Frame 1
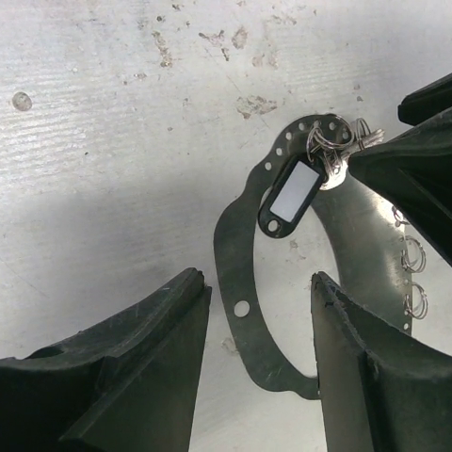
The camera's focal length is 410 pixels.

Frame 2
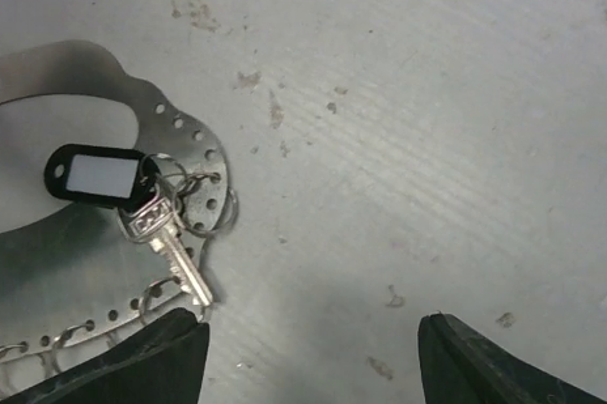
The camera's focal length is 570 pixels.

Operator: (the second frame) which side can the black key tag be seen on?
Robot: left
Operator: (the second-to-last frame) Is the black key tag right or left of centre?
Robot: right
